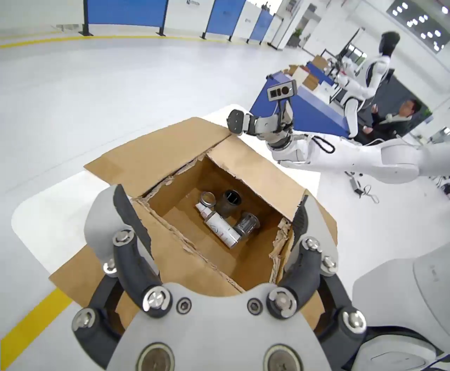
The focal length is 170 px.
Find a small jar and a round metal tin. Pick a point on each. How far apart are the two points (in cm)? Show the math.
Small jar: at (248, 223), depth: about 43.3 cm
Round metal tin: at (207, 201), depth: about 45.4 cm
Offset in the image plane: about 12.1 cm
Depth offset = 45.4 - 43.3 = 2.1 cm
Straight-line distance = sqrt(offset in the image plane^2 + depth offset^2) = sqrt(12.1^2 + 2.1^2) = 12.3 cm
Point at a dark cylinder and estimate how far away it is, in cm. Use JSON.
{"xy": [229, 203], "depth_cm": 40.4}
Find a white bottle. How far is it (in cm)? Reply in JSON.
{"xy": [220, 227], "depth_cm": 40.6}
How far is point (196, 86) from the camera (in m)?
2.31
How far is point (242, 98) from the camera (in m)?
2.71
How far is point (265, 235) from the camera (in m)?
0.38
